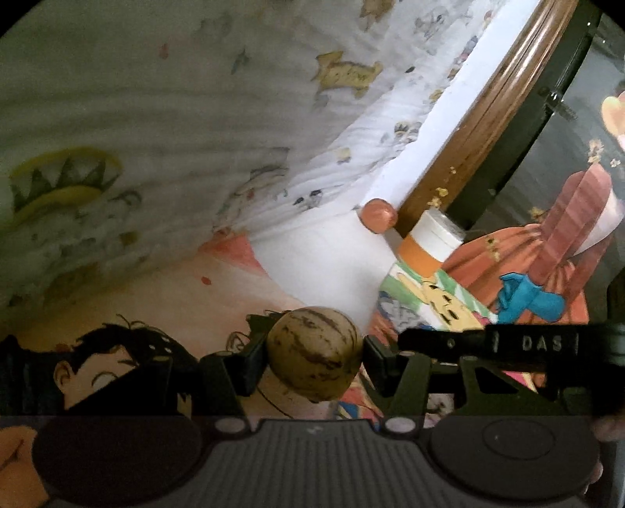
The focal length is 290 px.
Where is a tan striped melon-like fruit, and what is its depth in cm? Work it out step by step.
Position in the image: (313, 344)
Endpoints: (273, 325), (355, 374)
Apparent size = sqrt((355 - 273)^2 + (374 - 325)^2) = 96 px
Real size ≈ 4.7 cm
Distance from the camera = focal length * real size / apparent size = 290 * 4.7 / 96 = 14.2 cm
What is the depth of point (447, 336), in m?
0.151
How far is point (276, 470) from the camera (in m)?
0.043
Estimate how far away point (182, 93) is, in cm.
6.9
